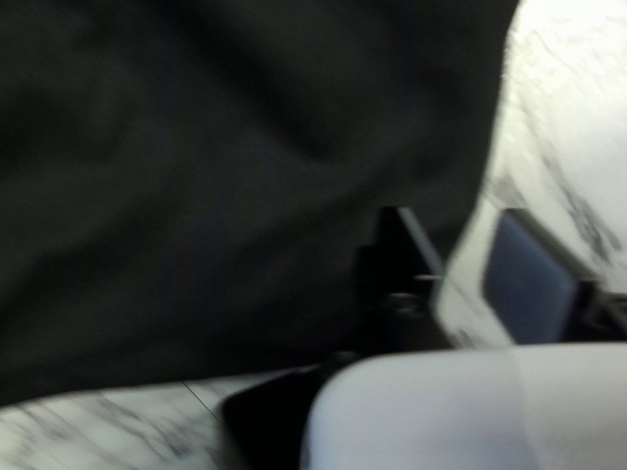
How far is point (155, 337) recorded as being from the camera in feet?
0.801

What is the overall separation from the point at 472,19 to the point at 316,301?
134mm

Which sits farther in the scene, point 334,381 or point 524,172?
point 524,172

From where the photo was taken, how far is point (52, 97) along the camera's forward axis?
17.8 cm

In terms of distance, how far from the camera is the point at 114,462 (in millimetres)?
284

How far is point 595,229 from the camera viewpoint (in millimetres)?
259

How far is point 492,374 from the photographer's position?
0.263 feet

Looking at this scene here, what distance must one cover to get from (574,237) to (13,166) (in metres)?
0.249

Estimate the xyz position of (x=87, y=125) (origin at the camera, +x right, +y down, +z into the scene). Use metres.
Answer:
(-0.086, -0.042, 0.187)

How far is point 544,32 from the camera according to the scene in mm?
207

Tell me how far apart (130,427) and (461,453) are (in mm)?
249

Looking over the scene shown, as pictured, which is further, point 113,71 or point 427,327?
point 113,71

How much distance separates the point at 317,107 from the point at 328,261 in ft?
0.240

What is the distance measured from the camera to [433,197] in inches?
9.08

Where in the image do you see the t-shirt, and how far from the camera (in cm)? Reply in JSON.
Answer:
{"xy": [176, 184], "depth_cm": 20.6}

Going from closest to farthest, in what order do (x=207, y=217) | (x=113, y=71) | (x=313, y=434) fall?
1. (x=313, y=434)
2. (x=113, y=71)
3. (x=207, y=217)

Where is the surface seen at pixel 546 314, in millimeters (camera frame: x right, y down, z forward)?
(57, 20, 137)

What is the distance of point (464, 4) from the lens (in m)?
0.194
